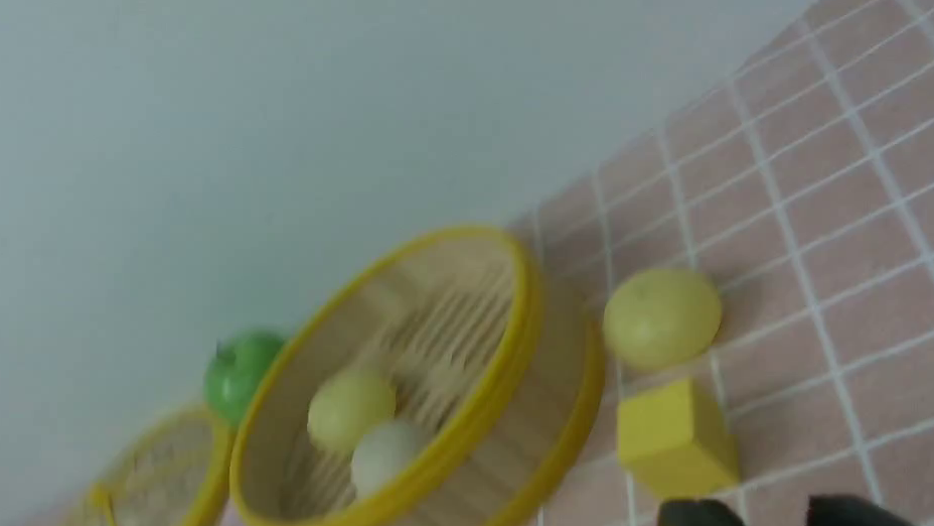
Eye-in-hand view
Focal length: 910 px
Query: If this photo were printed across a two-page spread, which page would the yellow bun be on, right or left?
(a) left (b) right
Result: b
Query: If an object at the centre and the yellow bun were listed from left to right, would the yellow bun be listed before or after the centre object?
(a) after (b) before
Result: a
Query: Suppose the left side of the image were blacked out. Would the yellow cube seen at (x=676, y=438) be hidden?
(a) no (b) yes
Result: a
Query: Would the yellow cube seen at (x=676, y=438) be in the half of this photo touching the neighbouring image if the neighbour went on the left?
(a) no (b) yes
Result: a
